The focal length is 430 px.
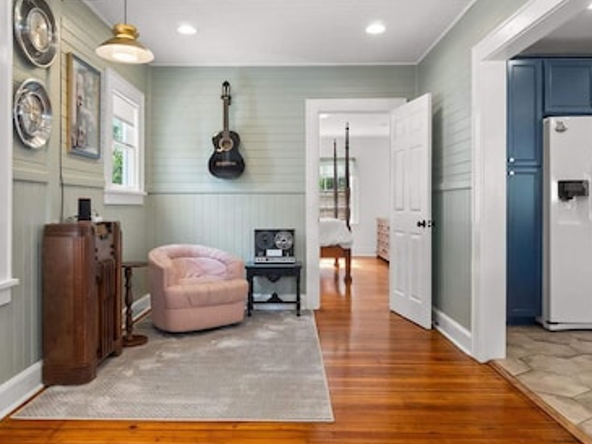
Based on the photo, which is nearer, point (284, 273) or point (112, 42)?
point (112, 42)

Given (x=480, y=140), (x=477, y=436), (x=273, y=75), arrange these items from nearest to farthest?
(x=477, y=436)
(x=480, y=140)
(x=273, y=75)

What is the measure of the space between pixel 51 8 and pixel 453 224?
11.0ft

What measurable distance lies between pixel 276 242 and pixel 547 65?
10.1ft

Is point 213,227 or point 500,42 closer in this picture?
point 500,42

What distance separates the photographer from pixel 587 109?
3.93 m

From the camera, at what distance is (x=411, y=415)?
233 cm

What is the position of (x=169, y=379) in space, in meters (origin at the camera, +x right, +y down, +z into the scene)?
(-0.81, 0.99, 2.73)

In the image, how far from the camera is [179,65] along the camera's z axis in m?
4.53

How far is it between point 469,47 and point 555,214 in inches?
66.5

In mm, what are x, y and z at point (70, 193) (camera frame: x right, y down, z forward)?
(-1599, -207, 2971)

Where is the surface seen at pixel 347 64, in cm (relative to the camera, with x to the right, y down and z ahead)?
(55, -171, 454)

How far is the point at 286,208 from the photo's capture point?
15.5 feet

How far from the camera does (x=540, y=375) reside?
2.88 metres

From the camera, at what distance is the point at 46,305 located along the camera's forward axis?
2.57 metres

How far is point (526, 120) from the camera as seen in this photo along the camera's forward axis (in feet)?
12.9

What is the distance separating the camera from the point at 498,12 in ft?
9.23

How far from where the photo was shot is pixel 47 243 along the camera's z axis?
255 centimetres

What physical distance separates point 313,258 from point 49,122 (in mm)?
2859

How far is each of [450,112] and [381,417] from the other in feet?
8.33

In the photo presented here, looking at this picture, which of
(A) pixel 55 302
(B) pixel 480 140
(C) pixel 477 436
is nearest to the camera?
(C) pixel 477 436

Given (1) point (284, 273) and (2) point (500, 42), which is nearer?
(2) point (500, 42)

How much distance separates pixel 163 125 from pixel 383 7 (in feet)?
8.52
